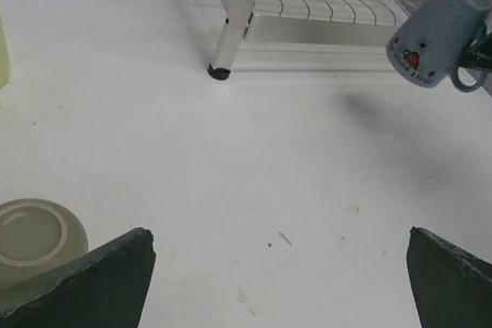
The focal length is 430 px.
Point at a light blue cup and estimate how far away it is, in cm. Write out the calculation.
Location: (424, 51)
Endpoints: (397, 32), (482, 36)
Size in the image = √((482 - 397)² + (36 - 32)²) = 85 px
True size ≈ 7.9 cm
Distance = focal length · true size / size in the image = 430 · 7.9 / 85 = 40.0 cm
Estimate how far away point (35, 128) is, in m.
0.33
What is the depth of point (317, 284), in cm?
34.1
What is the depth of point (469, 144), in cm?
56.0
